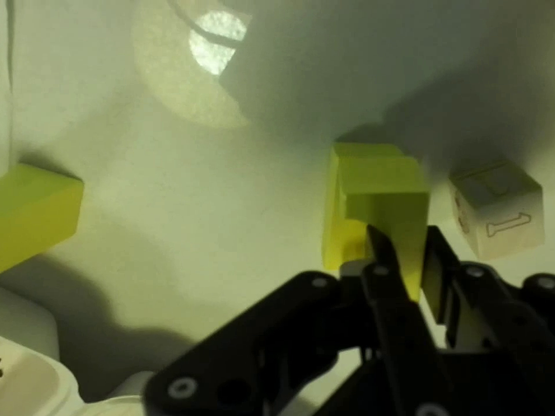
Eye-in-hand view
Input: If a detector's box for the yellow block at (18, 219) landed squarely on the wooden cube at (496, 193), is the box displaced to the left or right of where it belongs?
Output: Right
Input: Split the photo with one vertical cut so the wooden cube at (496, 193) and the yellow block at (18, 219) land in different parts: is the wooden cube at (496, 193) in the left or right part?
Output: Right
